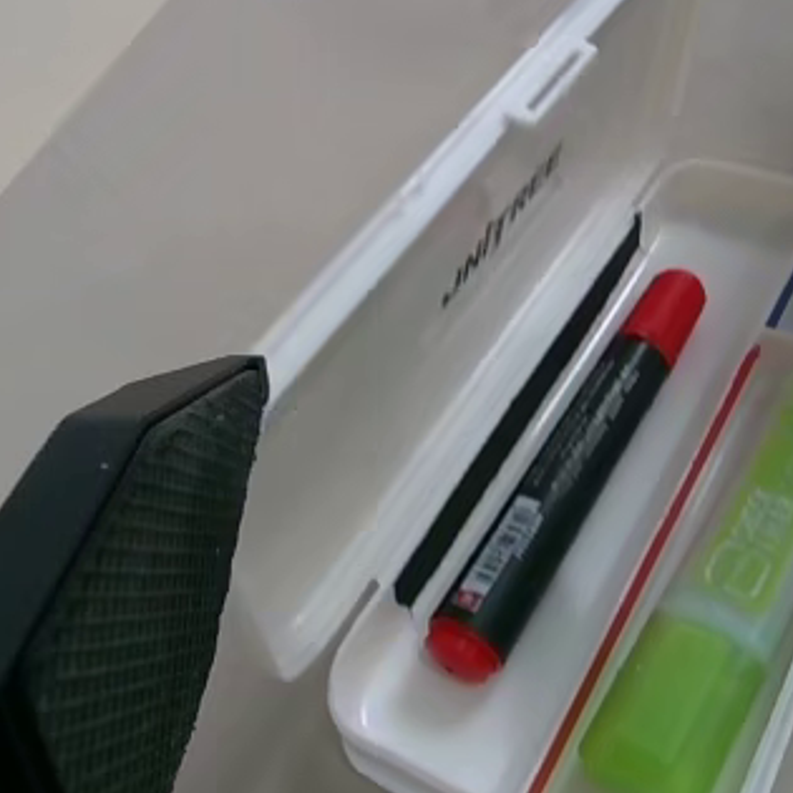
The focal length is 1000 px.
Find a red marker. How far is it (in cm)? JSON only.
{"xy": [577, 484], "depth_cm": 22.9}
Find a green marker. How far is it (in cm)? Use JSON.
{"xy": [728, 607], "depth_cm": 20.8}
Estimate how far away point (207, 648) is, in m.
0.085
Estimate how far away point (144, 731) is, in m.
0.071
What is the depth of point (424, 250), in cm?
18.9
